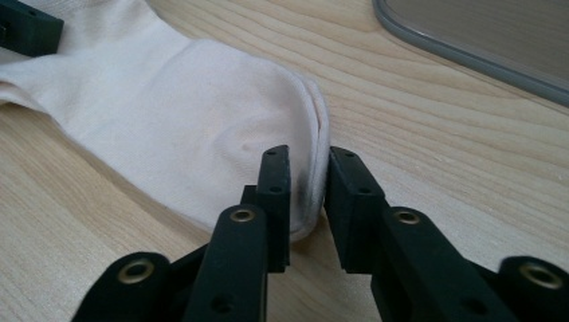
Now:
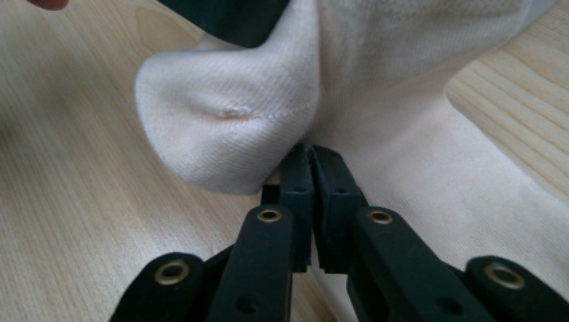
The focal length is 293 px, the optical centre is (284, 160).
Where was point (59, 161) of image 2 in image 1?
out of view
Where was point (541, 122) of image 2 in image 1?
[234, 16]
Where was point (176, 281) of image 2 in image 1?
on the gripper
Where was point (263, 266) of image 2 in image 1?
on the gripper
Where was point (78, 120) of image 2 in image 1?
out of view
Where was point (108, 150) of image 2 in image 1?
out of view
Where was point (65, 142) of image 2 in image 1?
out of view
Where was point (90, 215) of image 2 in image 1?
out of view
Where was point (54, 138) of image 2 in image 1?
out of view
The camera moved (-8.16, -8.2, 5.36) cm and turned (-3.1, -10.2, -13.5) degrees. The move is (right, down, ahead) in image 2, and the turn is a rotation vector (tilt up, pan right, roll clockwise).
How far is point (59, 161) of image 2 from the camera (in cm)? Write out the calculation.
Same point in image 1: out of view, so can't triangulate
Estimated depth: about 12.9 cm
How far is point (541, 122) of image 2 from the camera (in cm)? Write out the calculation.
Same point in image 1: (234, 16)
Lens distortion: small
With the camera's turn undone = (234, 16) rotated by (3.1, 10.2, 13.5) degrees = (323, -5)
Disparity in x = 323 - 541 = -218 px
Pixels from centre = 323 - 284 = 39 px
Depth = (focal length * move right - pixels from centre * move ahead) / disparity = (293 * (-8.16) - 39 * 5.36) / (-218) = (-2390.88 - 209.04) / (-218) = -2599.92 / (-218) = 11.9 cm
